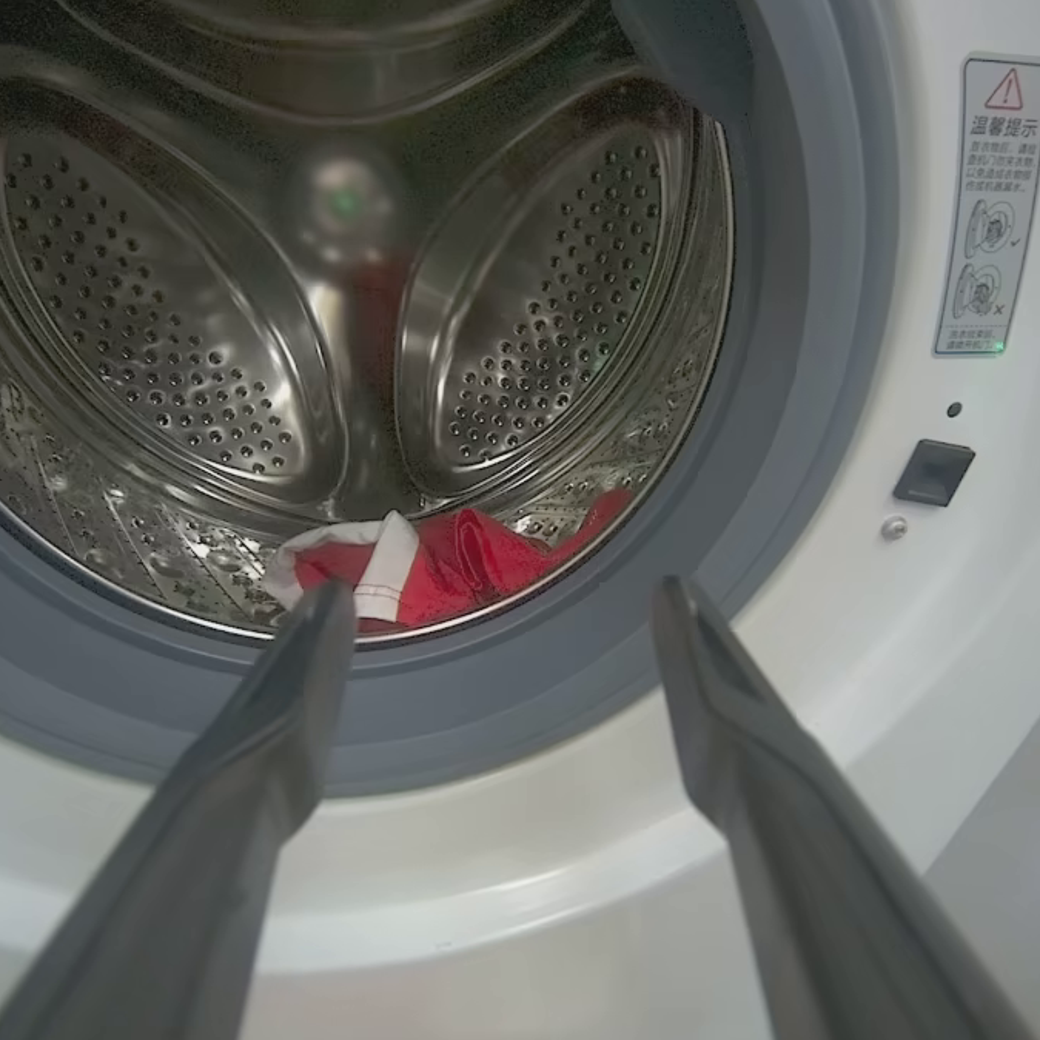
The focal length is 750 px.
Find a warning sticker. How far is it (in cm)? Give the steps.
Location: (1003, 85)
Edges: (978, 353), (1009, 59)
Size in the image = √((1009 − 978)² + (353 − 59)²) = 296 px
Actual size ≈ 8.0 cm
Distance from the camera = focal length × actual size ÷ size in the image = 750 × 8.0 ÷ 296 = 20.3 cm
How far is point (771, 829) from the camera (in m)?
0.068
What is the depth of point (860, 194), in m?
0.198
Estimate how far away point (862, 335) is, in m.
0.220
